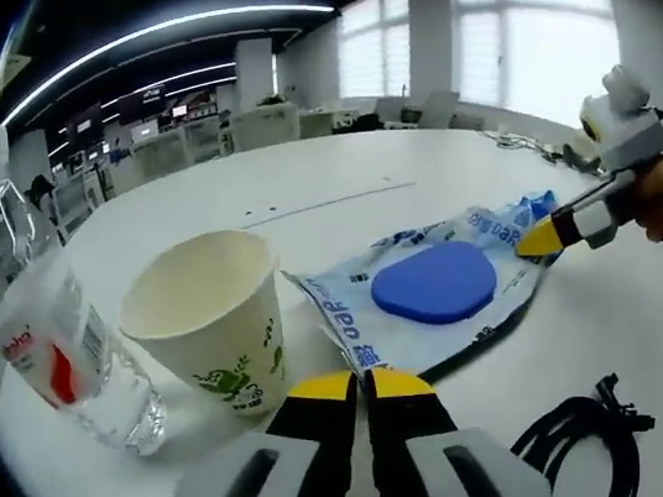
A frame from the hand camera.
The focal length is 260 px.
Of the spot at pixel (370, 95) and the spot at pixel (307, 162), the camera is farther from the spot at pixel (370, 95).
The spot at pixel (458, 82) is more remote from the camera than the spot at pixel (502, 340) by 193.5cm.
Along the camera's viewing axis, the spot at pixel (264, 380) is 10.6cm out.
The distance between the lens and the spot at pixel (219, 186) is 48.8cm.
